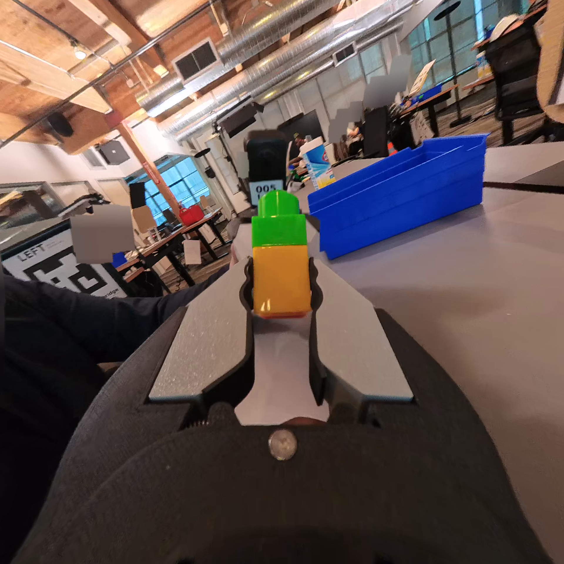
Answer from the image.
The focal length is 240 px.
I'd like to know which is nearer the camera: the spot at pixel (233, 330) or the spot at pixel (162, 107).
the spot at pixel (233, 330)

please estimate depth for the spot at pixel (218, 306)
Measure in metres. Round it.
0.1m

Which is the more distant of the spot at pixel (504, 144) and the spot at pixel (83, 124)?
the spot at pixel (83, 124)

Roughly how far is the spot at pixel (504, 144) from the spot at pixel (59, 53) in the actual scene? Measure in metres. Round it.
5.5m

